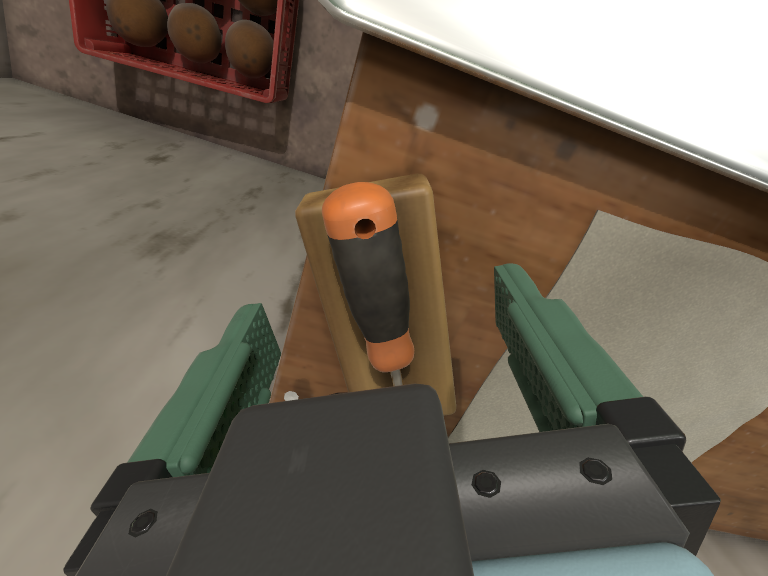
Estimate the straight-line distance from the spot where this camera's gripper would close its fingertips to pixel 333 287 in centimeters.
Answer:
5.4

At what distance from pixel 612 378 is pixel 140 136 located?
1.061 metres

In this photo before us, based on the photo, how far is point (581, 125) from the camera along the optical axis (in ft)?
0.640

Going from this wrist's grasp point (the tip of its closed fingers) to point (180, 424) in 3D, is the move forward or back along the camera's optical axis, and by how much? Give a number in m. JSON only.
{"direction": "back", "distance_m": 0.058}

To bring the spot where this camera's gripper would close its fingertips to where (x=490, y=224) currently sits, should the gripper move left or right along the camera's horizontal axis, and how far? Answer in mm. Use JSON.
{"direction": "right", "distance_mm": 64}

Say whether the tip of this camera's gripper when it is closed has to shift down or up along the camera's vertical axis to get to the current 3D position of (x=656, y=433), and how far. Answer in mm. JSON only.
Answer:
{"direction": "down", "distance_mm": 18}

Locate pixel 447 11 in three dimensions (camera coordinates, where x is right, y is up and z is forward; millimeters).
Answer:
(29, 125, 168)

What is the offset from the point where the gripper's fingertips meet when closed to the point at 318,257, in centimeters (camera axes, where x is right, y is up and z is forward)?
(-3.3, 2.6, 3.7)

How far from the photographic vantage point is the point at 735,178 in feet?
0.640

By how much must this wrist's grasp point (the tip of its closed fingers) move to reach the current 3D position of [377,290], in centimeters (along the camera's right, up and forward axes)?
(-0.2, 0.9, 1.3)

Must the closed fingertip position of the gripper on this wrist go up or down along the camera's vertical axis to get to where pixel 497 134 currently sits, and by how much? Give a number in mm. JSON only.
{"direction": "up", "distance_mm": 91}

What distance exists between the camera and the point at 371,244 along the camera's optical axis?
158 mm

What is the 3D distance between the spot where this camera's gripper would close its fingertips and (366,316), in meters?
0.022

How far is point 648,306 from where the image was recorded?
0.250 m

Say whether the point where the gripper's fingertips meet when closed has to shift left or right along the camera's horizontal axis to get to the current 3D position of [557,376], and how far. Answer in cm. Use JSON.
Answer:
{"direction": "right", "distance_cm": 4.5}

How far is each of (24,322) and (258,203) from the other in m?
0.466

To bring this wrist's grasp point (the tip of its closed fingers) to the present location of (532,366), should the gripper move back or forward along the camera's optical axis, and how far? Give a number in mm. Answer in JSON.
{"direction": "back", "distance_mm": 44}

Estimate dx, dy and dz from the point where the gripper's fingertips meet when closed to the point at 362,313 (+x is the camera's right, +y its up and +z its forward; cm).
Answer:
(-0.9, -0.2, 2.0)

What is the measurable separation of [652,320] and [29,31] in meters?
1.355

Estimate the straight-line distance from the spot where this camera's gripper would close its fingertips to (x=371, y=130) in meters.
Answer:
0.100
